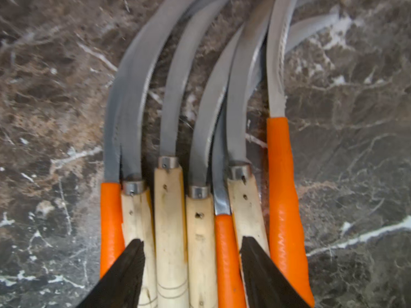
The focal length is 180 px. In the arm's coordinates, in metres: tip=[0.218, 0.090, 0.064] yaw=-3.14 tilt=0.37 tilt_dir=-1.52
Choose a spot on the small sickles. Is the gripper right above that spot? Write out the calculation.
Small sickles: pixel (169, 221)
Where the gripper would land: (195, 214)
Gap right in the picture ~ -0.017 m
Gap up in the picture ~ -0.003 m
Picture right, in the arm's axes = (cos(yaw), sin(yaw)) = (cos(-3.14), sin(-3.14)) = (-1.000, -0.002)
Picture up, in the arm's axes = (-sin(yaw), cos(yaw)) = (0.002, -1.000)
Move = gap right * picture right + gap up * picture up = -0.017 * (-1.000, -0.002) + (-0.003) * (0.002, -1.000) = (0.017, 0.003) m
New position = tip + move = (0.218, 0.090) + (0.017, 0.003) = (0.235, 0.093) m
Length of the move = sqrt(0.017**2 + 0.003**2) = 0.017 m
Lined up (within 0.02 m)? 0.017 < 0.02, so yes
